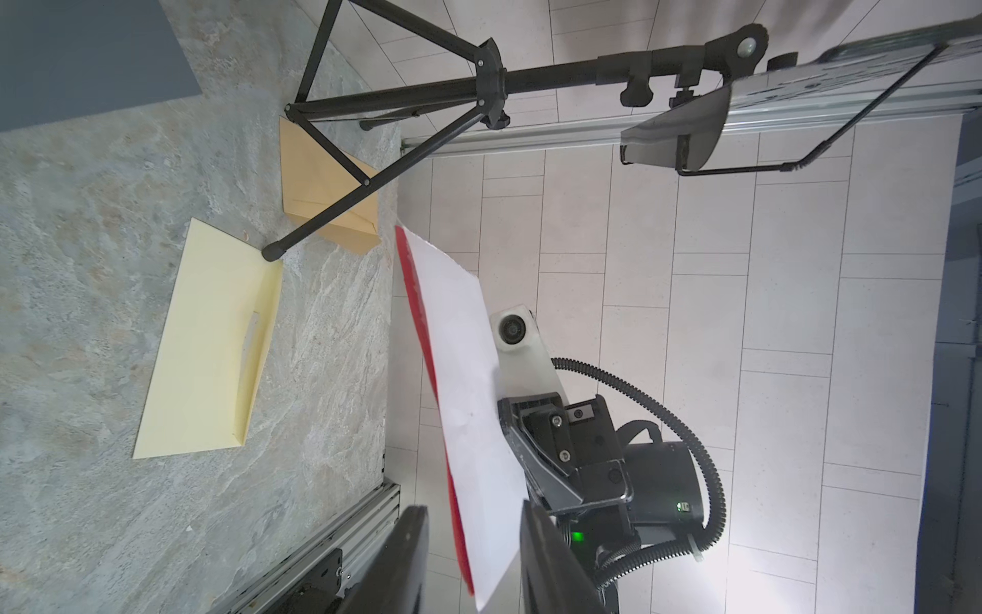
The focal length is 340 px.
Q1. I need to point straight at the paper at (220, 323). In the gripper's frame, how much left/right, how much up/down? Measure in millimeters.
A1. left: 281, then down: 81

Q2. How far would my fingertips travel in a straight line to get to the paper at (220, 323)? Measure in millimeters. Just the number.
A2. 400

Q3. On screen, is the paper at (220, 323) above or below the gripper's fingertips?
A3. above

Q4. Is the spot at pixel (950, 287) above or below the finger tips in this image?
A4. above

